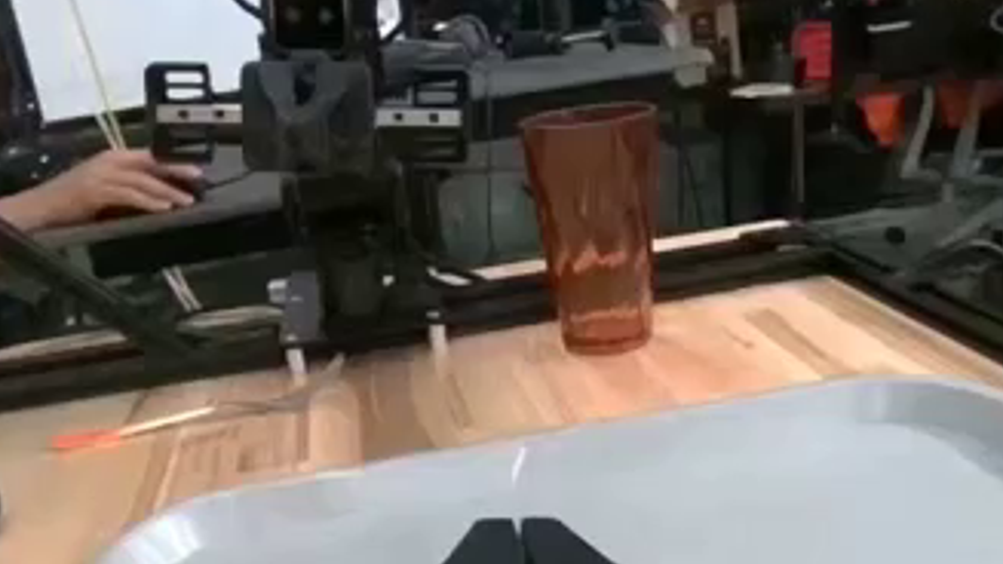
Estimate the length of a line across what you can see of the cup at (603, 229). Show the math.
True span ≈ 7.0 cm
Opposite edges: (541, 237), (647, 224)
Span in pixels = √((647 − 541)² + (237 − 224)²) = 107 px
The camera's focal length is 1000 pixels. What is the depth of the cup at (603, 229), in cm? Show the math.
Distance = focal length × true span / span in pixels = 1000 × 7.0 / 107 = 65.4 cm
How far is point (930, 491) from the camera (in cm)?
44.9
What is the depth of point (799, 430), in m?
0.523
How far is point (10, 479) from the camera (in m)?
0.620
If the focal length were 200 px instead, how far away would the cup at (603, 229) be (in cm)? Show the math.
Distance = focal length × true span / span in pixels = 200 × 7.0 / 107 = 13.1 cm
